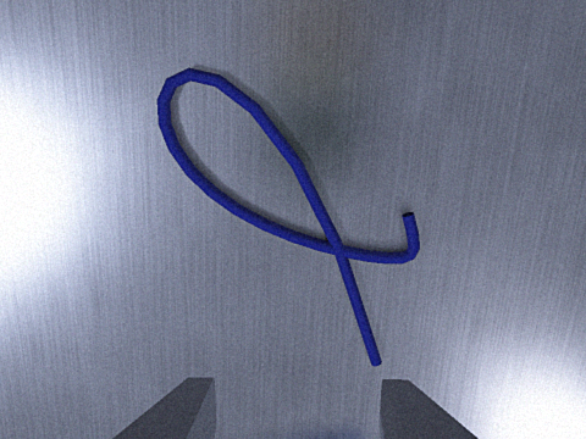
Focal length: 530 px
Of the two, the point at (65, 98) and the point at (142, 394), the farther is the point at (142, 394).
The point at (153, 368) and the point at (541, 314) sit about 19 cm from each other.
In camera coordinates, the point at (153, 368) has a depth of 26 cm.
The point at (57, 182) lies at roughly 23 cm from the camera.
